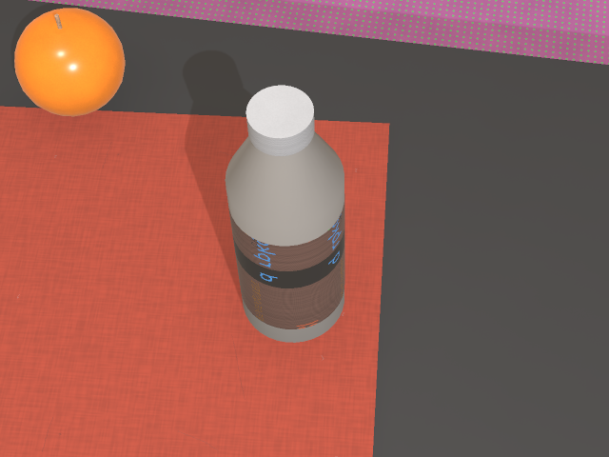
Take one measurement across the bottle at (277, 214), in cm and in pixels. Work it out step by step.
True size ≈ 5.5 cm
Edge pixels: (229, 214), (343, 214)
Size in the image = 343 − 229 = 114 px
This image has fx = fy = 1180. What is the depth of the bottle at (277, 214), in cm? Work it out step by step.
Depth = focal length × true size ÷ size in the image = 1180 × 5.5 ÷ 114 = 56.9 cm
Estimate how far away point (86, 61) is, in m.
0.688
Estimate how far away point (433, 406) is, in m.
0.619
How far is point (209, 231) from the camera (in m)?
0.682
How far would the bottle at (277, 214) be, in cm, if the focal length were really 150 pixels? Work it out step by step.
Depth = focal length × true size ÷ size in the image = 150 × 5.5 ÷ 114 = 7.2 cm
